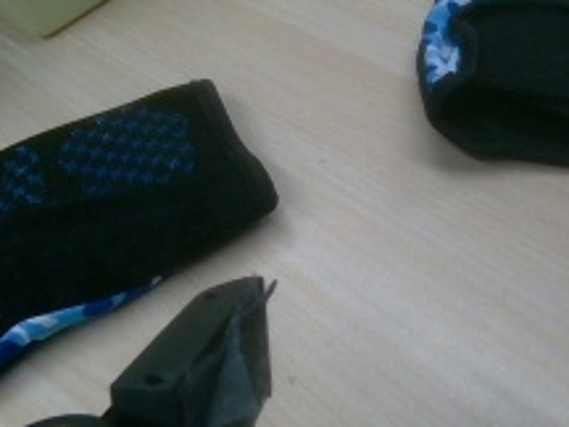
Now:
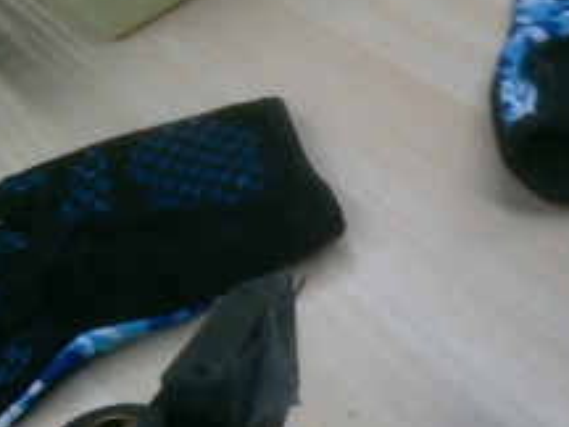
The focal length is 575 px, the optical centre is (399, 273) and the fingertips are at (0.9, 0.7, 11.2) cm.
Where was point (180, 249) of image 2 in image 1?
[111, 232]
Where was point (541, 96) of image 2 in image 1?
[463, 56]
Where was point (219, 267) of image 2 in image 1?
[153, 247]
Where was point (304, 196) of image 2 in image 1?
[235, 173]
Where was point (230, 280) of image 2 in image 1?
[164, 259]
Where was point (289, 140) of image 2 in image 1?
[219, 121]
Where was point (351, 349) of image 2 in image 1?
[290, 317]
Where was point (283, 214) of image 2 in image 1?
[214, 192]
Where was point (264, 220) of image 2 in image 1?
[196, 198]
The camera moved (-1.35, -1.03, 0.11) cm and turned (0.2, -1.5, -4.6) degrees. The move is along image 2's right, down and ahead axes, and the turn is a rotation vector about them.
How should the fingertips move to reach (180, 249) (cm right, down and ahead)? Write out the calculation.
Match in image 1: (111, 232)
Lens distortion: small
Without the rotation = (111, 232) rotated by (-0.2, 1.5, 4.6) degrees = (134, 212)
Shift in x = 134 - 180 = -46 px
Pixels from centre = 134 - 399 = -265 px
Depth = (focal length * move right - pixels from centre * move ahead) / shift = (575 * (-1.35) - (-265) * 0.11) / (-46) = (-776.25 - (-29.15)) / (-46) = -747.1 / (-46) = 16.2 cm
Right of the camera = (x - centre x) * depth / focal length = (180 - 399) * 16.2 / 575 = -6.2 cm
Down from the camera = (y - centre y) * depth / focal length = (249 - 273) * 16.2 / 575 = -0.7 cm
Offset = (right, down, depth) - fingertips = (-6.2, -0.7, 16.2) - (0.9, 0.7, 11.2) = (-7.1, -1.4, 5.0) cm
Between the fingers? no
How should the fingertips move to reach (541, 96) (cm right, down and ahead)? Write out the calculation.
Match in image 1: (463, 56)
Lens distortion: small
Without the rotation = (463, 56) rotated by (-0.2, 1.5, 4.6) degrees = (495, 64)
Shift in x = 495 - 541 = -46 px
Pixels from centre = 495 - 399 = 96 px
Depth = (focal length * move right - pixels from centre * move ahead) / shift = (575 * (-1.35) - 96 * 0.11) / (-46) = (-776.25 - 10.56) / (-46) = -786.81 / (-46) = 17.1 cm
Right of the camera = (x - centre x) * depth / focal length = (541 - 399) * 17.1 / 575 = 4.2 cm
Down from the camera = (y - centre y) * depth / focal length = (96 - 273) * 17.1 / 575 = -5.3 cm
Offset = (right, down, depth) - fingertips = (4.2, -5.3, 17.1) - (0.9, 0.7, 11.2) = (3.3, -6.0, 5.9) cm
Between the fingers? no
